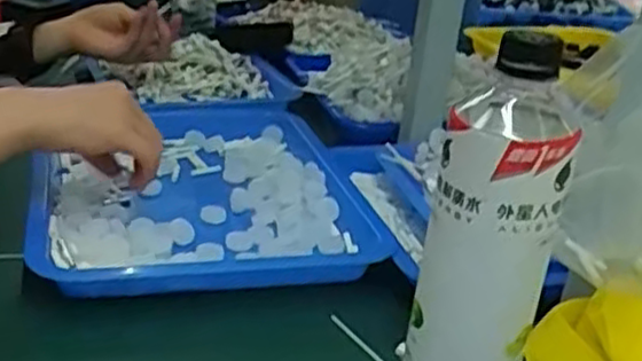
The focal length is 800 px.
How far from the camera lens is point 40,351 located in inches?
19.47

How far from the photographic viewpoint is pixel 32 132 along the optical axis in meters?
0.559

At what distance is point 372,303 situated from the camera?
563 millimetres

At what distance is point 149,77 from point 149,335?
1.694 feet

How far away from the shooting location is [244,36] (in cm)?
105.2

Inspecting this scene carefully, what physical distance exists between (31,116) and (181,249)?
15.2cm

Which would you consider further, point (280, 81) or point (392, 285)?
point (280, 81)

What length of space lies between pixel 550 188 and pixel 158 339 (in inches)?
10.53

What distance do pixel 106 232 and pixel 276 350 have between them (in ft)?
0.536

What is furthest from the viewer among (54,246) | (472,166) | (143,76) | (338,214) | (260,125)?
(143,76)

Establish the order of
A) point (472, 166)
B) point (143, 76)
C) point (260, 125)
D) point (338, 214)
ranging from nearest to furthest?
point (472, 166), point (338, 214), point (260, 125), point (143, 76)

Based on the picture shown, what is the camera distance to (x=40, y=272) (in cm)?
52.2

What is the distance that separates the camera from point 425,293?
1.528ft

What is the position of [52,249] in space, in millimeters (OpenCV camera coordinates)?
(-189, 48, 547)

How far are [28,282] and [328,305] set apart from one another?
8.16 inches

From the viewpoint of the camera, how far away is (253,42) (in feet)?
3.426

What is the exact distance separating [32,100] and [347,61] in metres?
0.476

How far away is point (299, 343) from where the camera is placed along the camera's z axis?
542mm

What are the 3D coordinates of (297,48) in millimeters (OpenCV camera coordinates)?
(-32, -178, 1093)

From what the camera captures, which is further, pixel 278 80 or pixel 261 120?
pixel 278 80

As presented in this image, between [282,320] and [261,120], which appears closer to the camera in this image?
[282,320]

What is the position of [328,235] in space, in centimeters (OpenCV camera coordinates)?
(0.6, 4.4, 64.3)

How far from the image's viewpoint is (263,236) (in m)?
0.637
